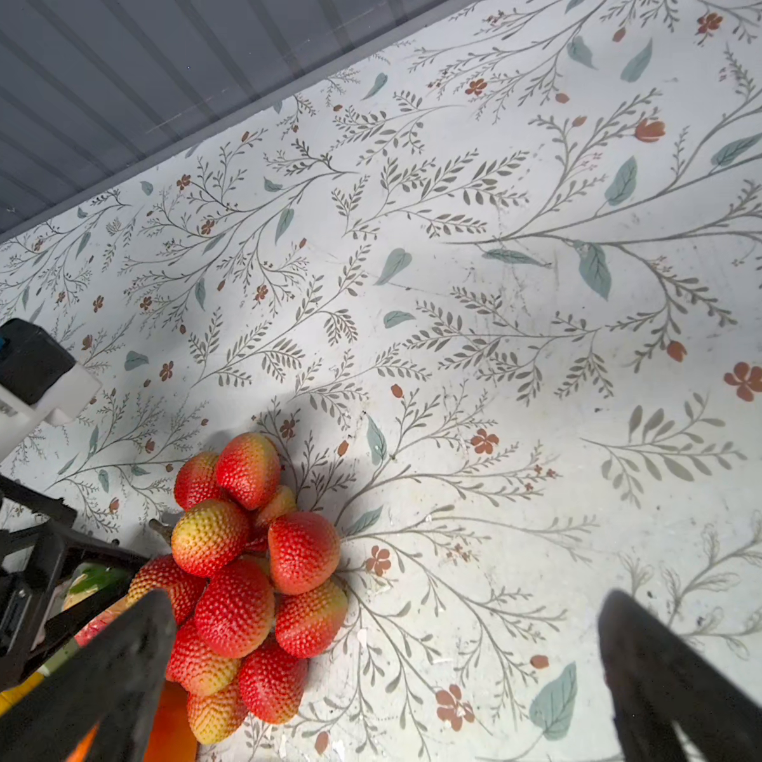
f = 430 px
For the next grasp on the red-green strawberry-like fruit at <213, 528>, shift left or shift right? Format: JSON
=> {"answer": "left"}
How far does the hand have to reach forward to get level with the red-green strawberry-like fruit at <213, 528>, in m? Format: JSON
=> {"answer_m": 0.098}
